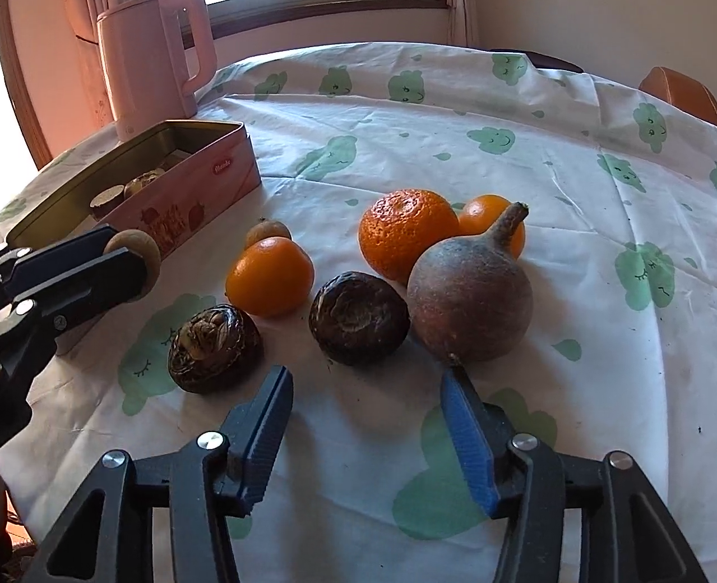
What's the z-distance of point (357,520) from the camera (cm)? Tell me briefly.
Point (357,520) sits 9.4 cm from the camera.

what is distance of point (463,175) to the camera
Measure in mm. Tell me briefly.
The distance from the camera to point (463,175) is 225 mm.

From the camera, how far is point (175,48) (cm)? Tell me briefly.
The z-distance from the camera to point (175,48) is 33.8 cm.

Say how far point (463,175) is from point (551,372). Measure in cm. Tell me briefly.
distance from point (463,175) to point (551,372) is roughly 15.4 cm

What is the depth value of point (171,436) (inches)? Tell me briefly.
The camera is separated from point (171,436) by 4.6 in.

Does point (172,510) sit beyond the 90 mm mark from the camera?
no

